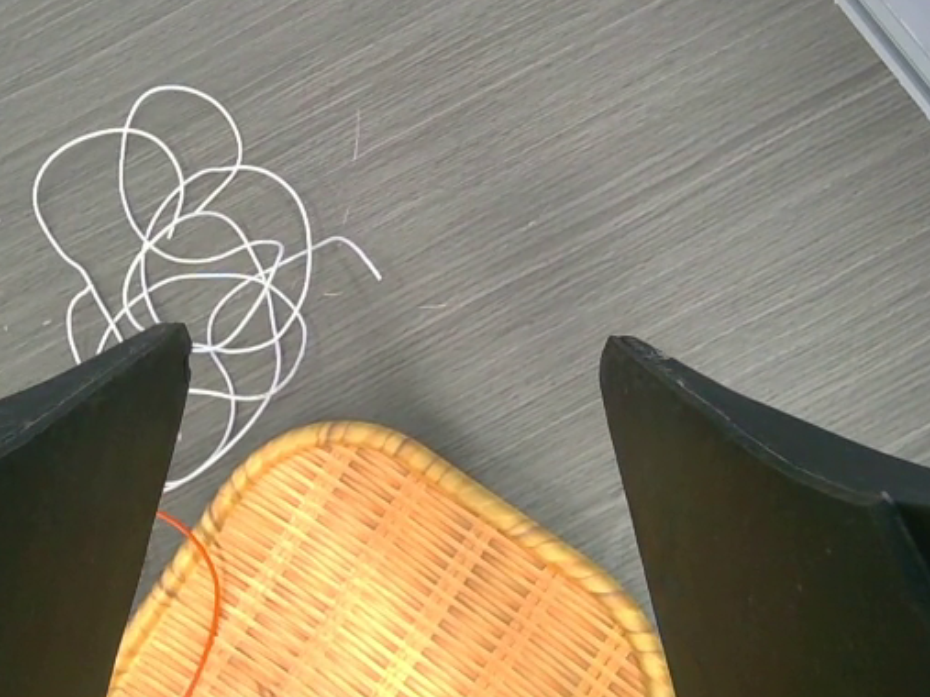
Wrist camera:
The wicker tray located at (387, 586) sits 17.9 centimetres from the gripper's fingertips.
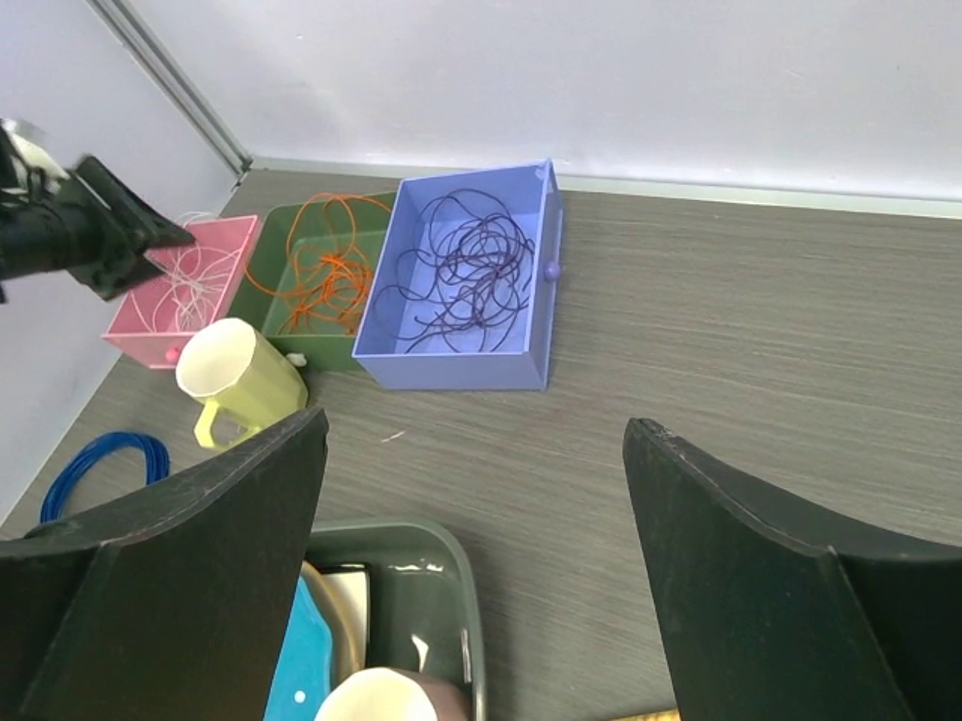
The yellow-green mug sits 45.0 centimetres from the gripper's fingertips.
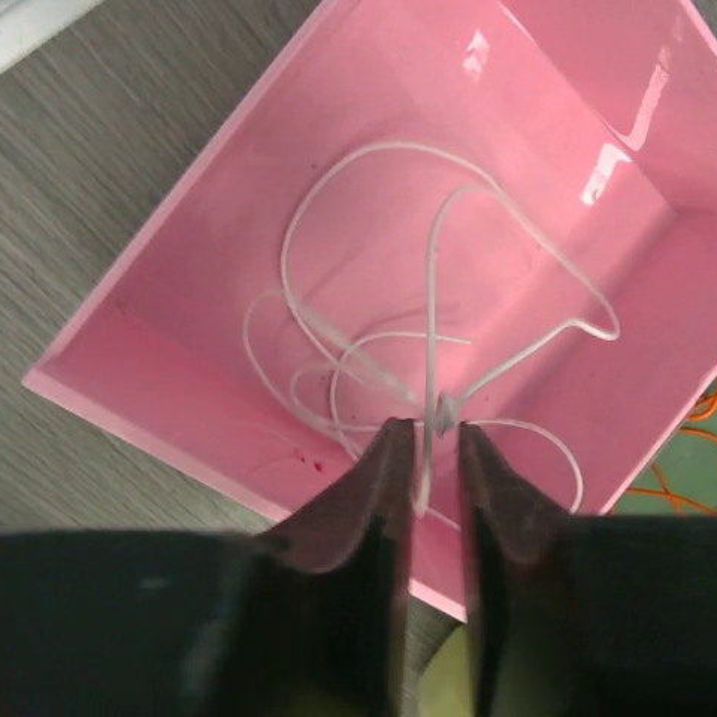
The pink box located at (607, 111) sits 13.8 centimetres from the gripper's fingertips.
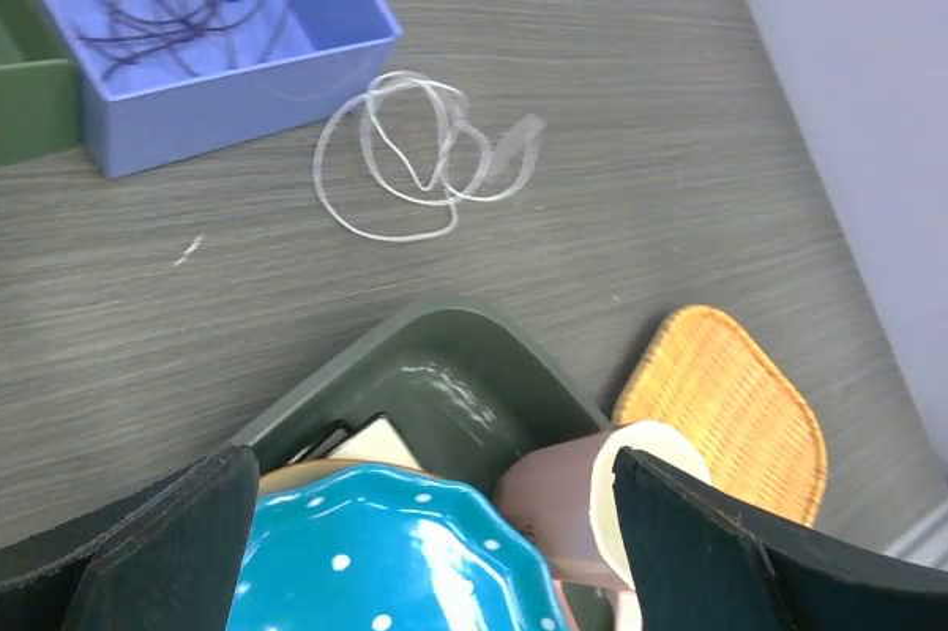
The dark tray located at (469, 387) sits 24.0 centimetres from the gripper's fingertips.
